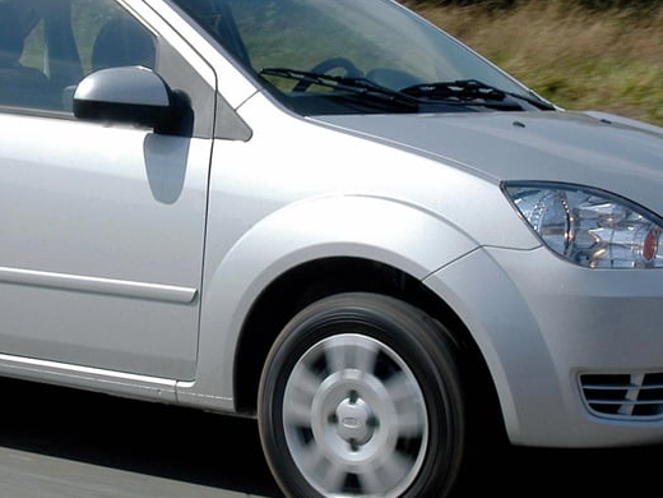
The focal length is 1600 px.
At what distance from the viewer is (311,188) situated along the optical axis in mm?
4441

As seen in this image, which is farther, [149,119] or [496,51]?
[496,51]

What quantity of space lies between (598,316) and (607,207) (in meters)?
0.31

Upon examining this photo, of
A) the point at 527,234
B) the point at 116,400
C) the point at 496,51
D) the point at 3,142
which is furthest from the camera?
the point at 496,51

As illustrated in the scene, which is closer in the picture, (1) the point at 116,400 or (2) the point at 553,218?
(2) the point at 553,218

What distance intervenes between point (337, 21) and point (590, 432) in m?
1.89

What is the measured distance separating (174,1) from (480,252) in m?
1.41

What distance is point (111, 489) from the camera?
4944 millimetres

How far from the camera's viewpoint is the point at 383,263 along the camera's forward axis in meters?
4.37

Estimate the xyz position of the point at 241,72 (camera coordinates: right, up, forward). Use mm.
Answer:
(-267, 525, 4733)

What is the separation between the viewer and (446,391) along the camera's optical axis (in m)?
4.20

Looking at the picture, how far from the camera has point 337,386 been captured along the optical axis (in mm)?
4388

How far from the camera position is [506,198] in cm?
421

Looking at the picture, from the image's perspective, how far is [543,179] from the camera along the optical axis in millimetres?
4271

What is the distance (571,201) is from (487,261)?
0.28 metres

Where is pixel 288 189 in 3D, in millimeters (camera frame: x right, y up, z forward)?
(-120, 166, 4476)

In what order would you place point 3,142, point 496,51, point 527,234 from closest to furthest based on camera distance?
point 527,234
point 3,142
point 496,51

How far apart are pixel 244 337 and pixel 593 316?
41.2 inches

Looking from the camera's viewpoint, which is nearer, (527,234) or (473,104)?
(527,234)

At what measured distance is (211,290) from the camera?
181 inches

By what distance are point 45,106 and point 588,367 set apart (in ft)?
6.44

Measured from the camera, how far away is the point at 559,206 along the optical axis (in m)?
4.22

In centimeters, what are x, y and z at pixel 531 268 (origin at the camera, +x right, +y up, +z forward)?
(51, -5, 415)
